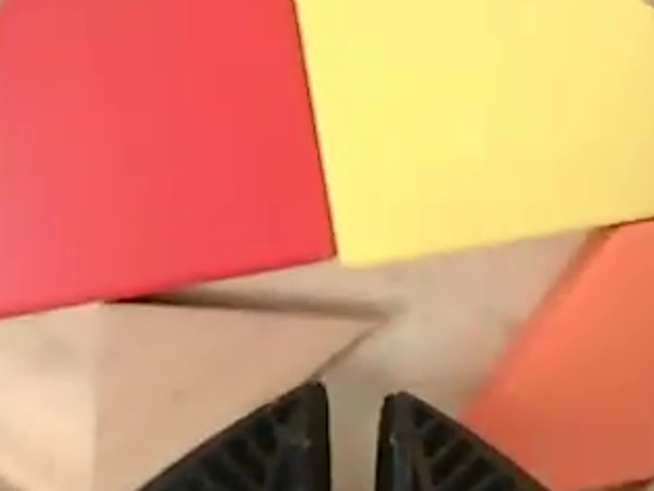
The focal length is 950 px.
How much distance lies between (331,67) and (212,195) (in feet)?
0.070

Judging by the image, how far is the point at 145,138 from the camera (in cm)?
11.6

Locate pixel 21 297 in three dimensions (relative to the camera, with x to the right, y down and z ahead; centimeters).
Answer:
(-3.7, 0.6, 11.8)

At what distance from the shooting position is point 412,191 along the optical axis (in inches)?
4.65

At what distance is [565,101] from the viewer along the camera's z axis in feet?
0.386

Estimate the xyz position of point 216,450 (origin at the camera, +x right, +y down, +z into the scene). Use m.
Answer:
(-0.012, 0.023, 0.107)

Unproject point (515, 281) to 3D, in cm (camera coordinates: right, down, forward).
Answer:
(2.5, 0.5, 12.5)

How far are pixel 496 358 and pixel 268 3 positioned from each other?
5.5 cm

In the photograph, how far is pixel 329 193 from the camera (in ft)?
0.386

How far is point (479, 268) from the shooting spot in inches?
4.91

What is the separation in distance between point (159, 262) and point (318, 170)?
2.3cm

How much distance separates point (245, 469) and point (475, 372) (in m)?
0.037

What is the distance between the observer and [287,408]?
4.51 inches

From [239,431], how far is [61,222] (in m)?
0.033

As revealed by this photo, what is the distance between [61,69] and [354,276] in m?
0.044

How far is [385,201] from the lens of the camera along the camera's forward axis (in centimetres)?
11.8

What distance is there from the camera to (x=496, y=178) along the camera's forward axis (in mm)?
118

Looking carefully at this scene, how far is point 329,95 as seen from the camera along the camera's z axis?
116mm
